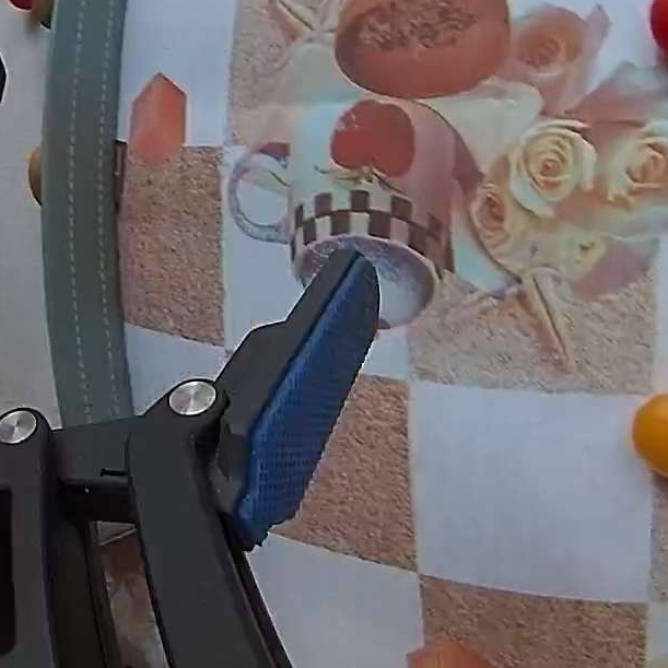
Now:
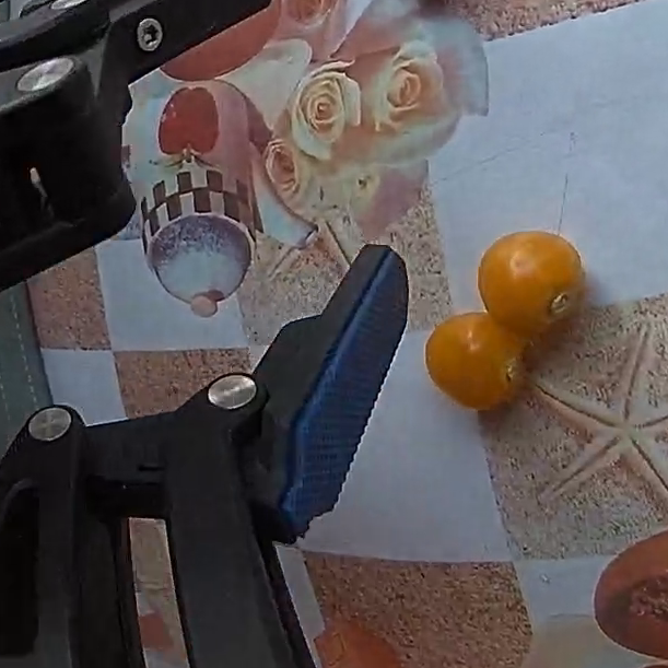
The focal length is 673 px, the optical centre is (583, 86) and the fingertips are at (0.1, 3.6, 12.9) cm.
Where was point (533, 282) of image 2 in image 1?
out of view
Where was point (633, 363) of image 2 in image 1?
out of view
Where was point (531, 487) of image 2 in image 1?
out of view
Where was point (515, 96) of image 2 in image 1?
out of view
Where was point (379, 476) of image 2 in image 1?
[536, 520]
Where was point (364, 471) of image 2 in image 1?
[517, 514]
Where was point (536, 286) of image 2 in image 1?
out of view
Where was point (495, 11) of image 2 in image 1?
out of view
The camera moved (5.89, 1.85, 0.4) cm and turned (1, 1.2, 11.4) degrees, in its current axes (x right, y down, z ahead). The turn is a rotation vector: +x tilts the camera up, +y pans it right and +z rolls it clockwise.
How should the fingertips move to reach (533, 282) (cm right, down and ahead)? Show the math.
In image 1: out of view, so can't triangulate
Depth by eye ≈ 12.8 cm
Right of the camera ≈ -1.0 cm
Down from the camera ≈ 3.9 cm
Offset = (right, down, depth) − fingertips = (-1.0, 3.9, 12.8) − (0.1, 3.6, 12.9) = (-1.1, 0.3, -0.1) cm
Between the fingers? yes
